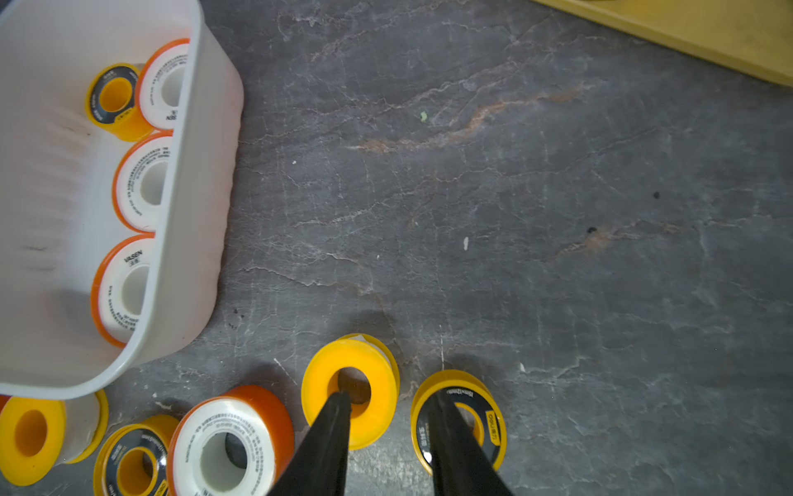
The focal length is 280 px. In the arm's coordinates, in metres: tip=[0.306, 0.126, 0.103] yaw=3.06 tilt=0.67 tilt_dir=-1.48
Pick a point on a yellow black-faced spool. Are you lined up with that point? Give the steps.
Yellow black-faced spool: pixel (466, 391)
Going straight down, the gripper lands at: (407, 356)
Offset right in the image ≈ 0.036 m
Offset up in the image ≈ -0.015 m
Image right, in the arm's axes = (cos(yaw), sin(yaw)) = (cos(3.06), sin(3.06)) = (-0.997, 0.082)
Image up, in the arm's axes = (-sin(yaw), cos(yaw)) = (-0.082, -0.997)
Move = offset right * image right + offset up * image up = 0.036 * (-0.997, 0.082) + (-0.015) * (-0.082, -0.997) = (-0.035, 0.018) m
Goal = tip + move = (0.306, 0.126) + (-0.035, 0.018) = (0.271, 0.144) m
Length of the move = sqrt((-0.035)^2 + 0.018^2) = 0.039 m
Lined up (within 0.02 m)? 0.039 >= 0.02, so no
